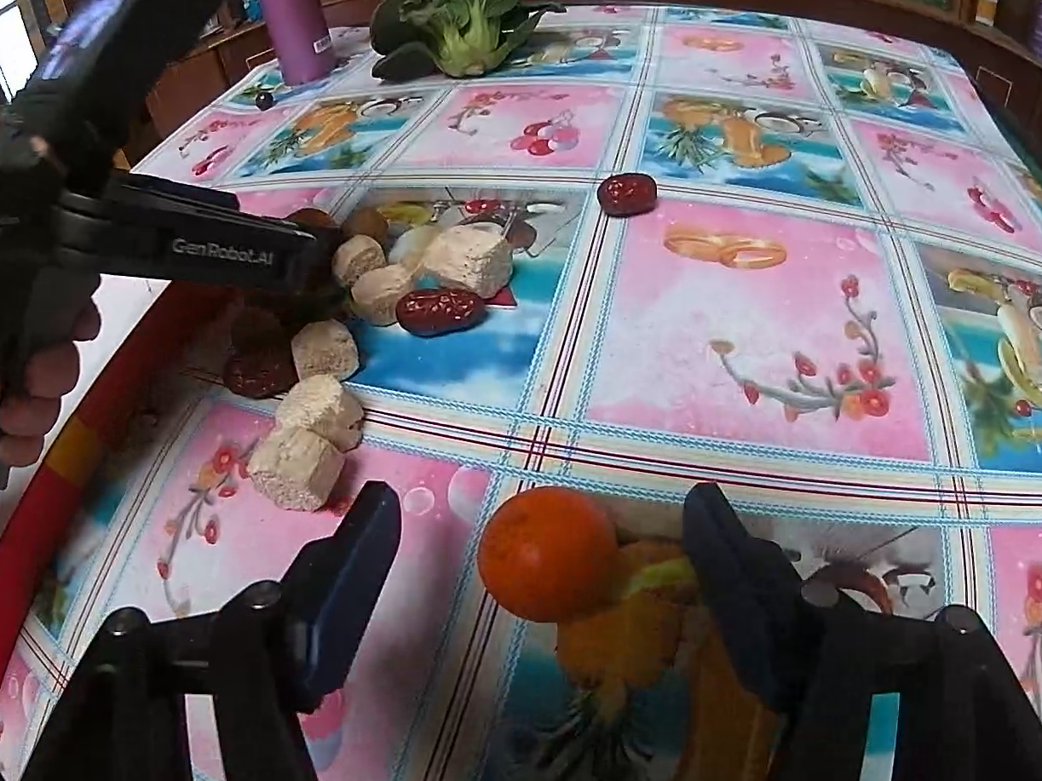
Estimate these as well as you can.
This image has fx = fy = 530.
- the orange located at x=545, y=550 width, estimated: 0.033 m
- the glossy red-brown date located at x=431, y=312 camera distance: 0.190 m
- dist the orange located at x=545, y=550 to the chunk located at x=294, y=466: 0.079 m
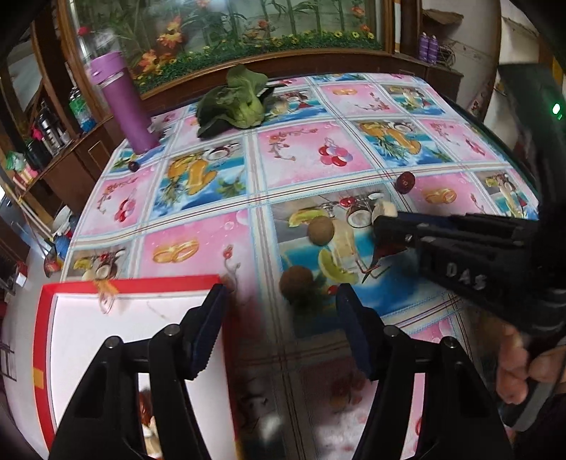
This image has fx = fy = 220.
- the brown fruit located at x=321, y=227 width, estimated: 0.021 m
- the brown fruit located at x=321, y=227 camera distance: 0.168 m
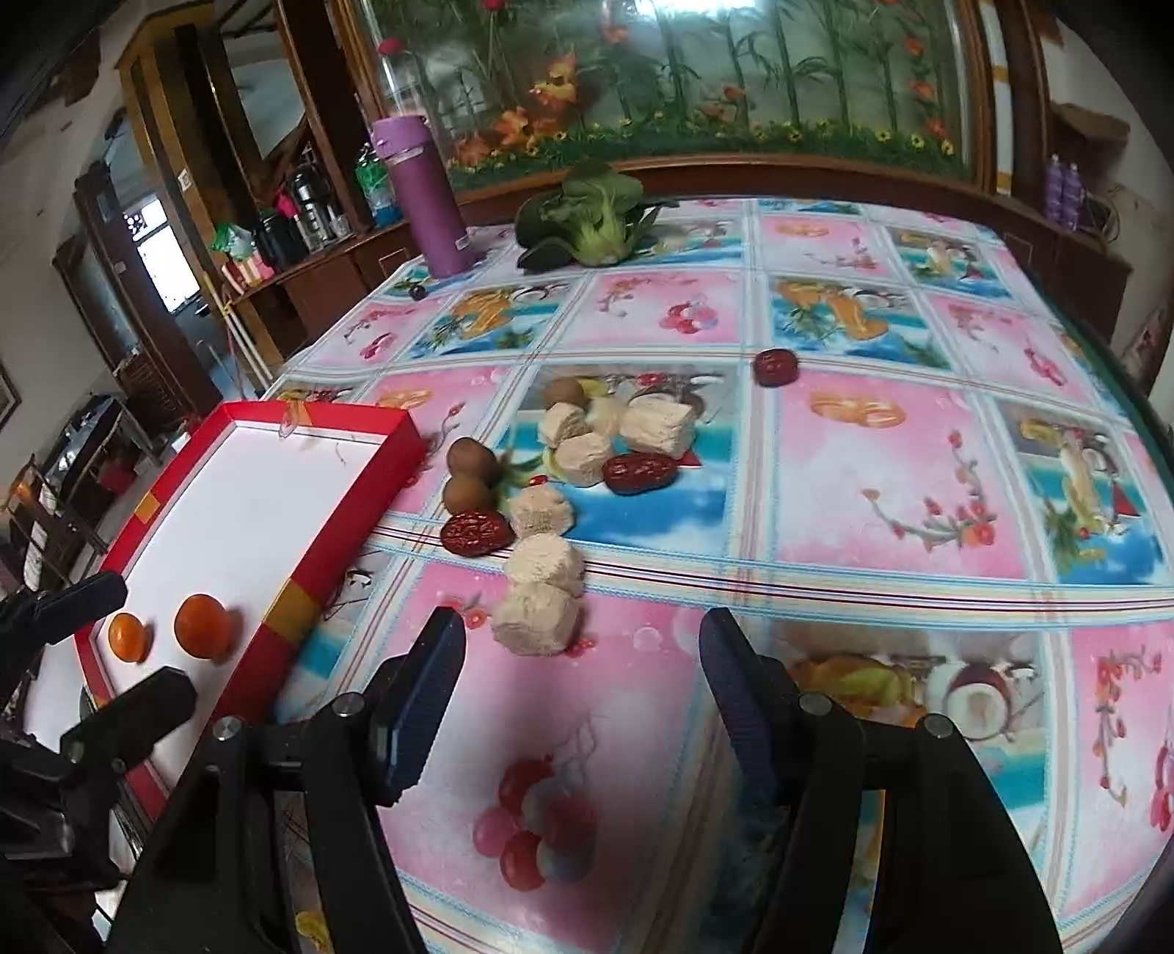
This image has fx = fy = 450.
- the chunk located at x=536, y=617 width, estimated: 0.029 m
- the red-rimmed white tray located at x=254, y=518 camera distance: 0.240 m
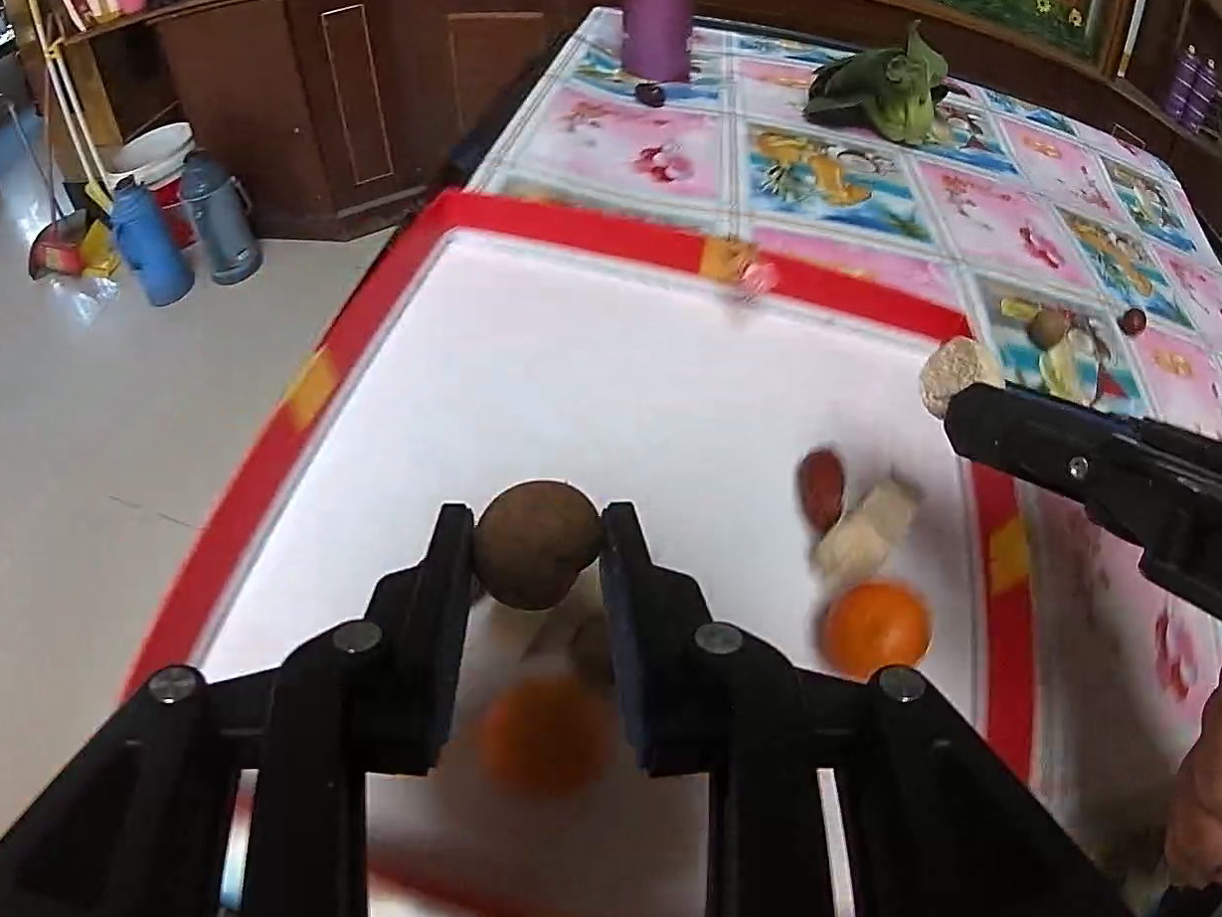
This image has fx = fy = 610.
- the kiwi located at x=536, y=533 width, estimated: 0.021 m
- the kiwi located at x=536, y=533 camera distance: 0.109 m
